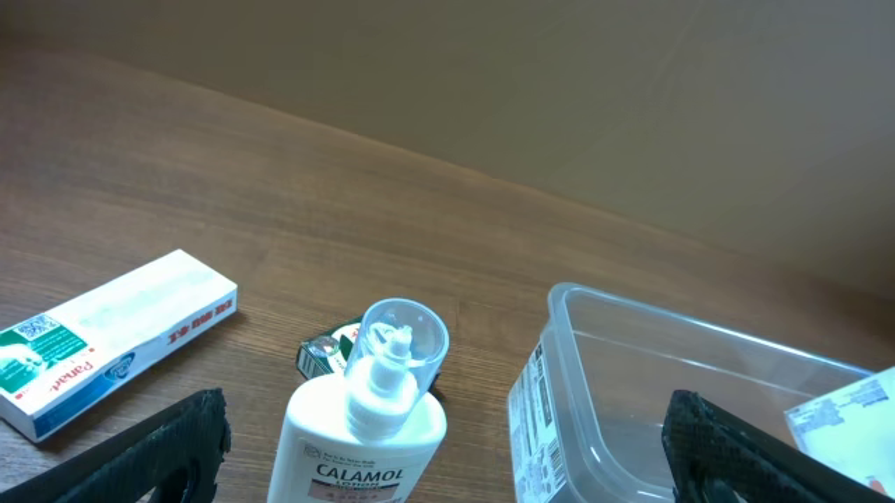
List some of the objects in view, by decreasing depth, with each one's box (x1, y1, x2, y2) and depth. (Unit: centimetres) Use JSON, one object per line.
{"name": "clear plastic container", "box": [510, 284, 870, 503], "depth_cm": 31.1}
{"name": "white toothpaste box", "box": [786, 367, 895, 496], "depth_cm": 30.0}
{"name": "small green box", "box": [295, 317, 362, 380], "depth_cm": 27.4}
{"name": "white toothpaste box", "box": [0, 250, 238, 442], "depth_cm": 21.3}
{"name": "white lotion bottle", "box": [267, 299, 449, 503], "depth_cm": 15.4}

